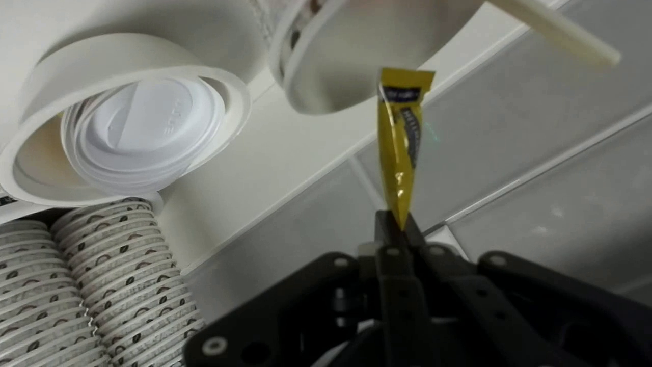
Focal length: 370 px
- At what distance from the camera does point (626,186) appear?
(A) 28.8 centimeters
(B) 14.8 centimeters
- (A) 28.8 centimeters
- closer one? point (29,142) / point (344,195)
(A) point (344,195)
(B) point (29,142)
- (B) point (29,142)
- Which of these two is further from the camera: point (188,33), point (609,236)?
(A) point (609,236)
(B) point (188,33)
- (A) point (609,236)
